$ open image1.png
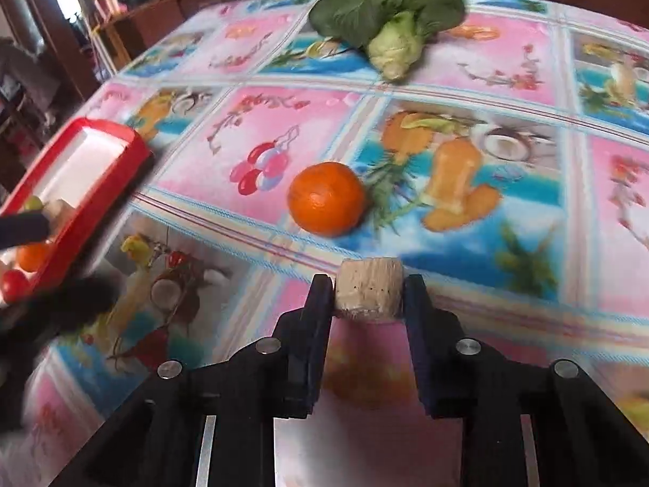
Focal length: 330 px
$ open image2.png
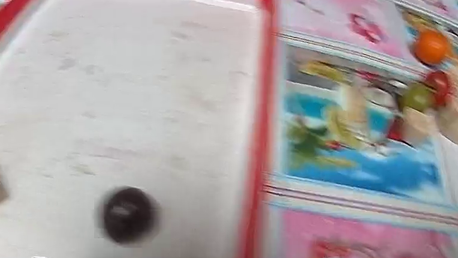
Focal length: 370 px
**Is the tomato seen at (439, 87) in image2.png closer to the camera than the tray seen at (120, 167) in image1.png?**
No

